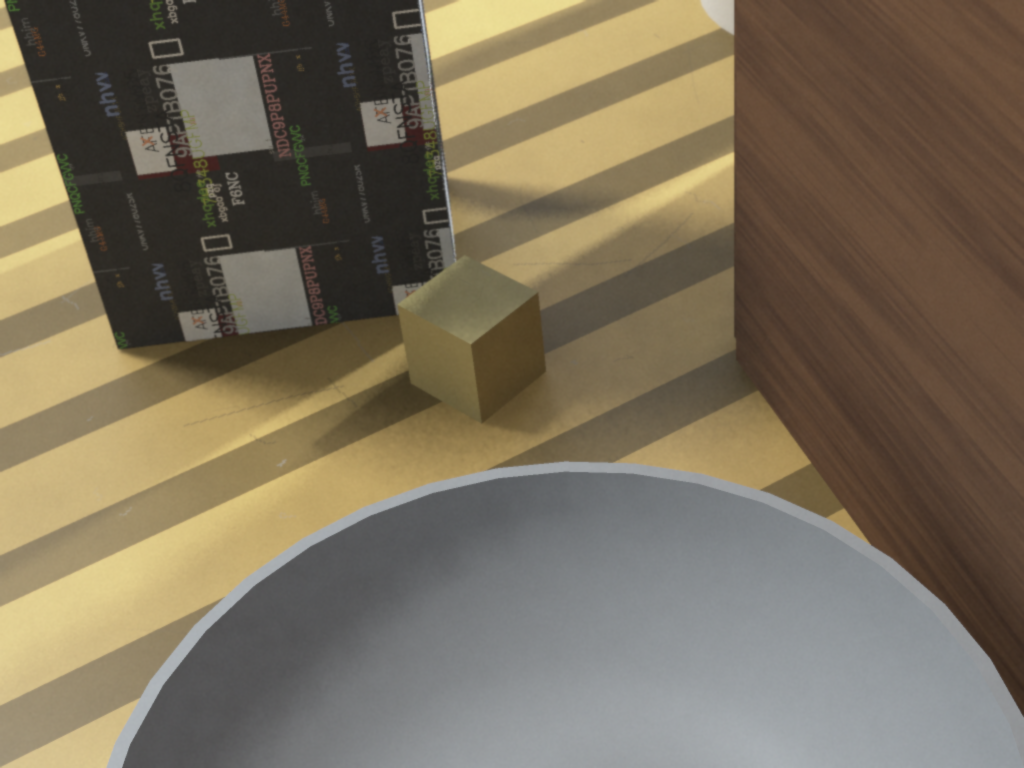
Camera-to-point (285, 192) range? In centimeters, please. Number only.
43
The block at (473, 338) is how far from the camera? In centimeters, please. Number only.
41
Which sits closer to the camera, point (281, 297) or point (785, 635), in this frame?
point (785, 635)
